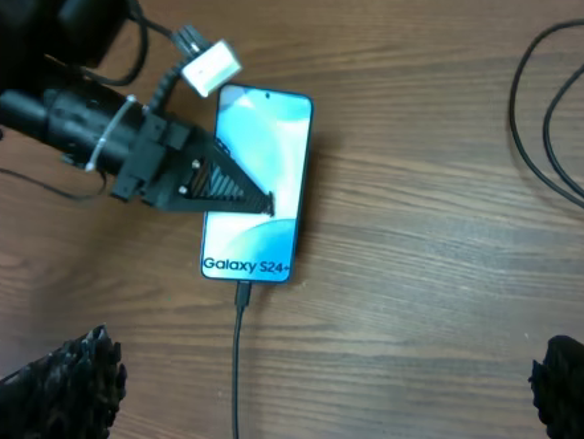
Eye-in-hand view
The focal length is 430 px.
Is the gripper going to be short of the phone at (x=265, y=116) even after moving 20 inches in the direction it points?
no
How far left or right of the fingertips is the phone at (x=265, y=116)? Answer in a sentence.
The lateral shift required before the jaws line up with the phone at (x=265, y=116) is 2.3 inches left.
